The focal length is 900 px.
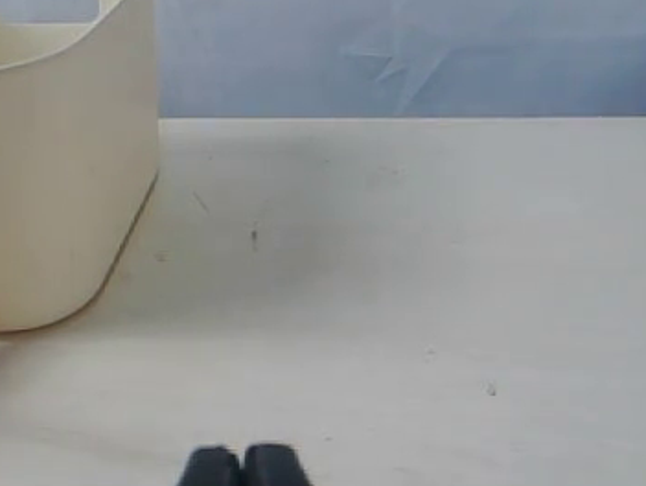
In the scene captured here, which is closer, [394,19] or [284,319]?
[284,319]

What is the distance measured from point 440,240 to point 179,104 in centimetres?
39.1

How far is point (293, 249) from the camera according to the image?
1.720 ft

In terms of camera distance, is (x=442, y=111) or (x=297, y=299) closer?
(x=297, y=299)

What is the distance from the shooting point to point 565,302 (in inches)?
18.63

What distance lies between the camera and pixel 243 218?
55.8cm

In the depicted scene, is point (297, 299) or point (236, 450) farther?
point (297, 299)

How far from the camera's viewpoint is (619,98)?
0.785 metres

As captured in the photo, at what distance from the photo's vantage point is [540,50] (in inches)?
30.46

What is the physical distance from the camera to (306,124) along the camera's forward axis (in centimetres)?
68.3

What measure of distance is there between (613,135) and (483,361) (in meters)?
0.282

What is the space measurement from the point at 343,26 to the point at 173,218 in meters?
0.302

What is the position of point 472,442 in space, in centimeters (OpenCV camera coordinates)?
(6.2, 8.4, 38.4)

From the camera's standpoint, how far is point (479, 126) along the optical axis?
0.672 m

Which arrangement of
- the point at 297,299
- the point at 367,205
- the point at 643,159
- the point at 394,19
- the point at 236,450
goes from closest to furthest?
the point at 236,450
the point at 297,299
the point at 367,205
the point at 643,159
the point at 394,19

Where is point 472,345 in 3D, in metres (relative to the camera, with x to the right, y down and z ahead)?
(0.071, 0.049, 0.443)

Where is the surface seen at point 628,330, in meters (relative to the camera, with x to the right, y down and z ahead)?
(0.146, 0.042, 0.452)

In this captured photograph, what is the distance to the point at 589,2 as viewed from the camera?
0.749 metres

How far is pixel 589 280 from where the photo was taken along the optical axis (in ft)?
1.612

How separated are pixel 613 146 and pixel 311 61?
0.923 ft

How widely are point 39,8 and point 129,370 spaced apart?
389mm

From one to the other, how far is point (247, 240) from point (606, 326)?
0.202 m

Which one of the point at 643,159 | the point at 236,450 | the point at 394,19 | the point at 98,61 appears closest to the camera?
the point at 236,450
